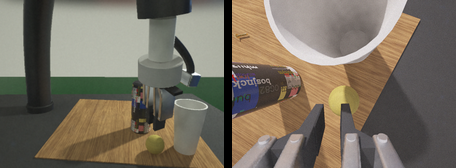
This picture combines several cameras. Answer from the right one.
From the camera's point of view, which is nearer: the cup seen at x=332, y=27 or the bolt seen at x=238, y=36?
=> The nearer one is the cup.
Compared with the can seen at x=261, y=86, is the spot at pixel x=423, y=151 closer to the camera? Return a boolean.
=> False
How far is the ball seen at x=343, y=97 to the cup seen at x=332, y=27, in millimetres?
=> The distance is about 77 mm.
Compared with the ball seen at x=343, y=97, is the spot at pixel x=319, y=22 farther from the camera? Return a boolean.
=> False
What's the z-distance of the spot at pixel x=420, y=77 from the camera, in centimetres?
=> About 14.1 cm from the camera.
